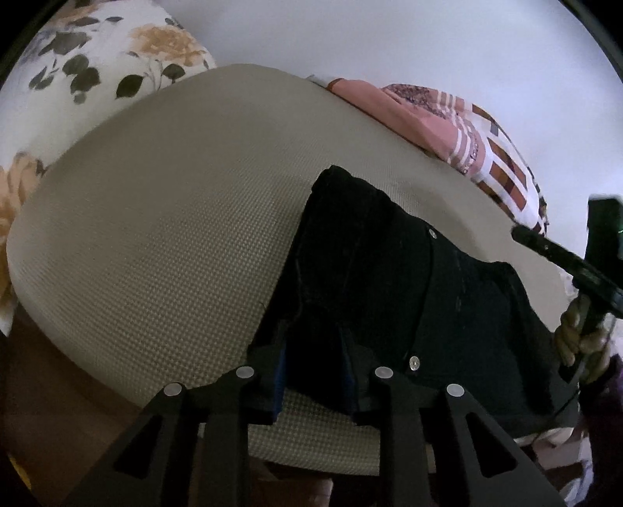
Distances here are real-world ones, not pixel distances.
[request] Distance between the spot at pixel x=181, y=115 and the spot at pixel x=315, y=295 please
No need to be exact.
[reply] The distance of the spot at pixel x=181, y=115 from the spot at pixel x=315, y=295 is about 28 centimetres.
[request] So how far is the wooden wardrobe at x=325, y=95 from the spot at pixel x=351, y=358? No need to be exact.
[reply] I don't see a wooden wardrobe.
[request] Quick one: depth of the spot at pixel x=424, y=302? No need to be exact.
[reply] From the lens, the spot at pixel x=424, y=302 is about 16 centimetres away.
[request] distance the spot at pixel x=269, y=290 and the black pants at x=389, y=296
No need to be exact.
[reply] The actual distance between the spot at pixel x=269, y=290 and the black pants at x=389, y=296 is close to 8 centimetres.
